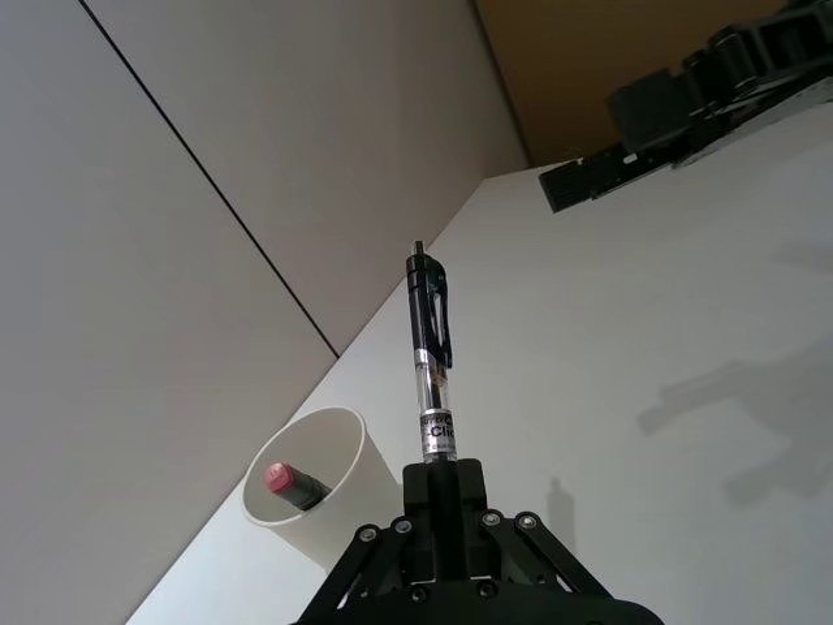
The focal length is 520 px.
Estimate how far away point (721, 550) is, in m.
0.28
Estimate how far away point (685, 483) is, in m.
0.32
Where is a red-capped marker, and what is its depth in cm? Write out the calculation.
Location: (296, 487)
Edge pixels: (285, 500), (302, 472)
Size in the image = √((302 − 285)² + (500 − 472)²) = 33 px
Physical size ≈ 1.6 cm
Depth = focal length × physical size / size in the image = 520 × 1.6 / 33 = 25.2 cm
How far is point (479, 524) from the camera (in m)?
0.15
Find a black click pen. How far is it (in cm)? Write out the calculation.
Location: (426, 274)
Edge pixels: (425, 254), (439, 459)
Size in the image = √((439 − 425)² + (459 − 254)²) = 205 px
Physical size ≈ 7.9 cm
Depth = focal length × physical size / size in the image = 520 × 7.9 / 205 = 20.0 cm
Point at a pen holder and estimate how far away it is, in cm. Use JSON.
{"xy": [328, 443], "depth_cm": 35.0}
